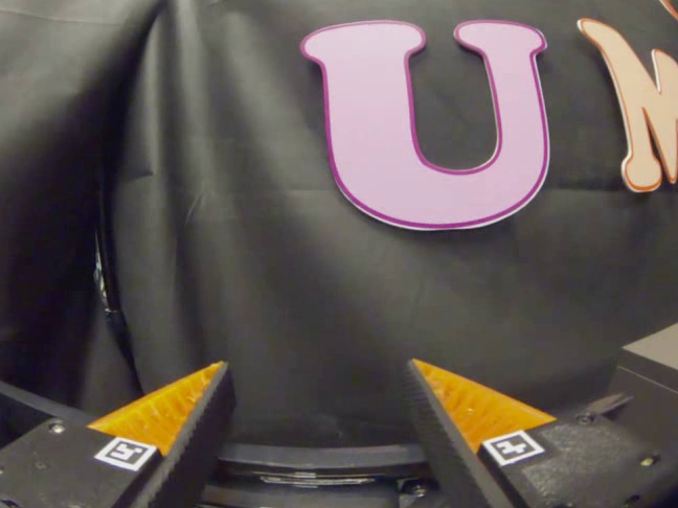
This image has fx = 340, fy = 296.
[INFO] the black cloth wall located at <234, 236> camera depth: 41.4 cm
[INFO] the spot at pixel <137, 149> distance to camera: 33.2 cm
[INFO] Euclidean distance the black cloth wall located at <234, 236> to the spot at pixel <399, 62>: 31.9 cm
